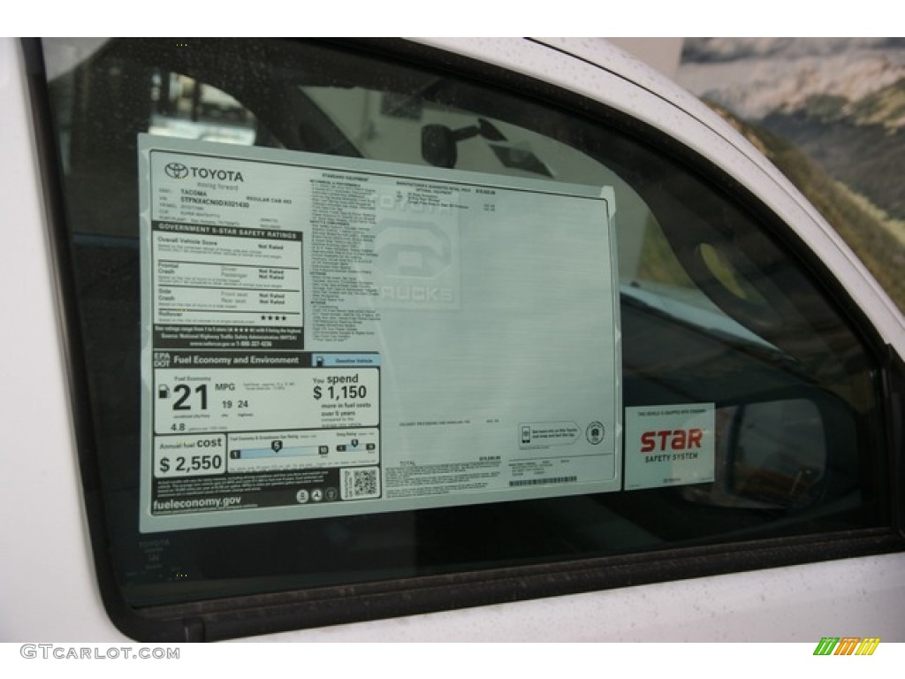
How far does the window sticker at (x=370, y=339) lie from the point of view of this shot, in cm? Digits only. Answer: 102.8
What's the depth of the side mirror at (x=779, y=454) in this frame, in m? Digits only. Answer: 1.241
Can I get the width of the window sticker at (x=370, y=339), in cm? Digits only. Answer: 40.1
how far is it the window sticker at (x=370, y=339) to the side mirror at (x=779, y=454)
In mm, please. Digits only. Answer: 474
